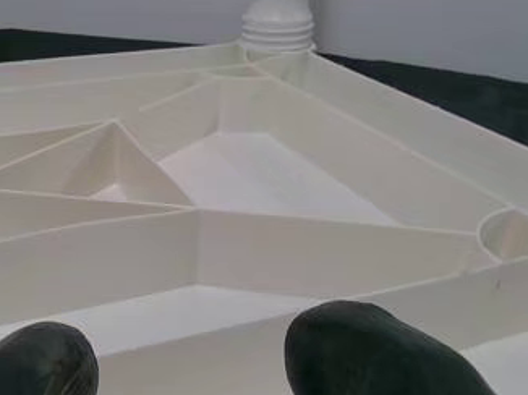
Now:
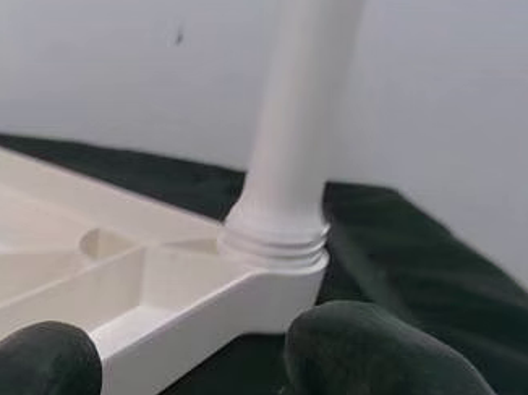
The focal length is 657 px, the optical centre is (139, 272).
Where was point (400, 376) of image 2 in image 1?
on the gripper
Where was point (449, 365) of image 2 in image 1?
on the gripper
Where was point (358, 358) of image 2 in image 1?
on the gripper
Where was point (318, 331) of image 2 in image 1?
on the gripper
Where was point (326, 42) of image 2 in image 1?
out of view
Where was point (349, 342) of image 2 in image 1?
on the gripper
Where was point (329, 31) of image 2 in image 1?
out of view
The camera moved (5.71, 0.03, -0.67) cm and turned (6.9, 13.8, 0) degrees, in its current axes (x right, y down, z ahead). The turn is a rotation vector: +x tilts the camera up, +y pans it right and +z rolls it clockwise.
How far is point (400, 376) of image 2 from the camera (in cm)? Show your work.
Same point in image 1: it moves with the camera, so can't triangulate
Depth by eye ≈ 7.1 cm
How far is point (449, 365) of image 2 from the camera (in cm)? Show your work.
Same point in image 1: it moves with the camera, so can't triangulate
Depth by eye ≈ 7.5 cm
